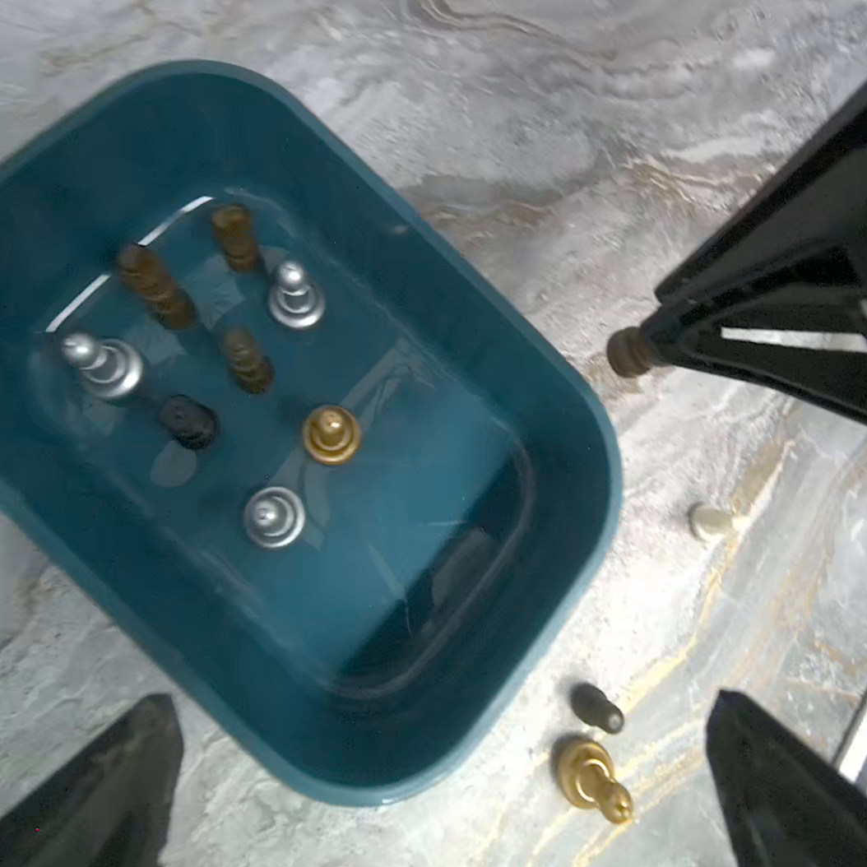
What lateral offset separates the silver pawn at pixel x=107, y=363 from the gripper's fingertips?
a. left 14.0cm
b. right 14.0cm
a. left 14.0cm

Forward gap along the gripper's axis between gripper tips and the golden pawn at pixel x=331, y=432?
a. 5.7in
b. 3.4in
a. 5.7in

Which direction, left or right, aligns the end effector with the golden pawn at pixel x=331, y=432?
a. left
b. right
a. left

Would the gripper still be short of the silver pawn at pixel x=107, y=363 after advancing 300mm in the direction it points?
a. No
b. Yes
a. No

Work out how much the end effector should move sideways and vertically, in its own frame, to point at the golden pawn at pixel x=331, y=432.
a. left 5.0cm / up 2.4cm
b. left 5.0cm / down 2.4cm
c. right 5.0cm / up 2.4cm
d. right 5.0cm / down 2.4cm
b. left 5.0cm / down 2.4cm

